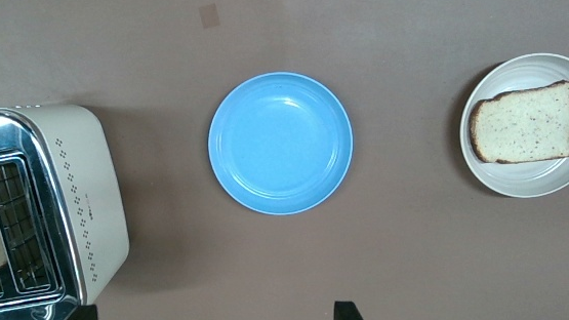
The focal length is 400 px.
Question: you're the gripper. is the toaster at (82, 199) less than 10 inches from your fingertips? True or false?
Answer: false

